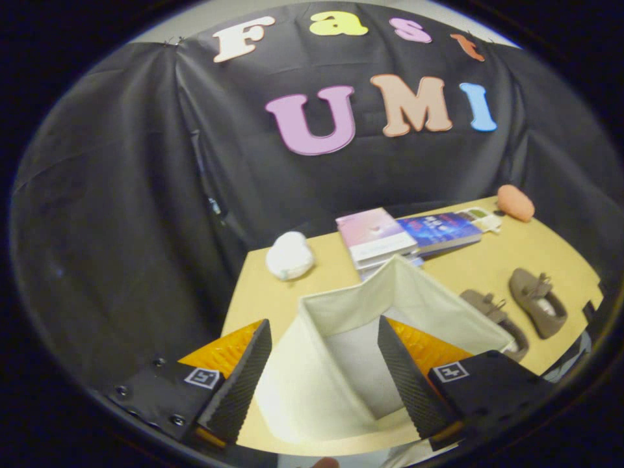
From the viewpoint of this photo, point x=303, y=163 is 787 mm away.
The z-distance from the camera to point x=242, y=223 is 907 mm.
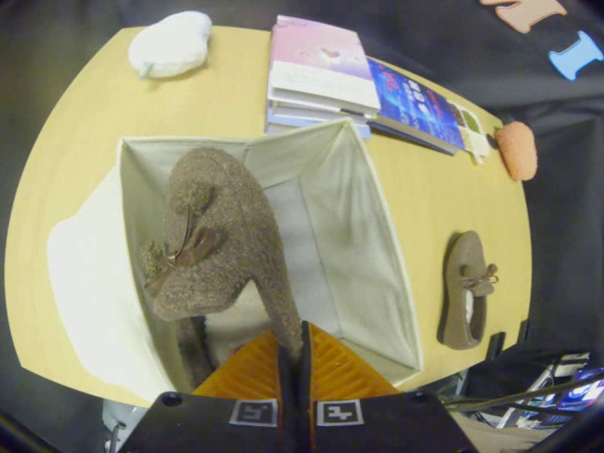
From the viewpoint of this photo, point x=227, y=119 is 359 mm away.
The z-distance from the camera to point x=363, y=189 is 228 mm.
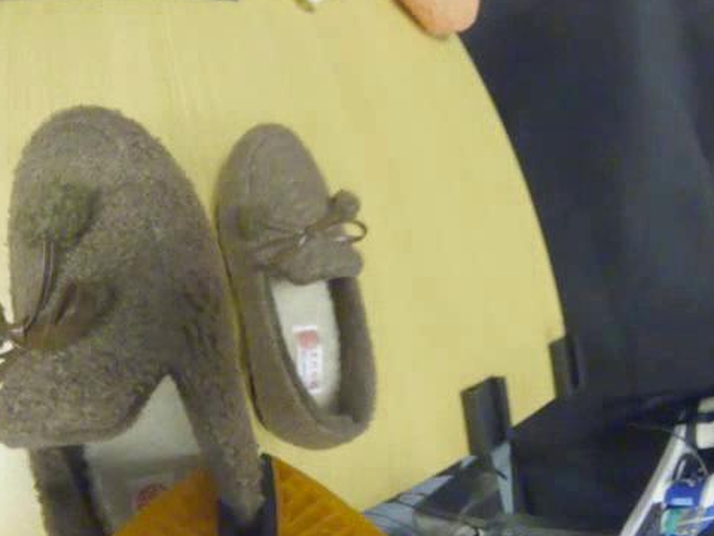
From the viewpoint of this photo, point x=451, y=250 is 476 mm away.
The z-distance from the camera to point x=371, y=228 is 416 mm.
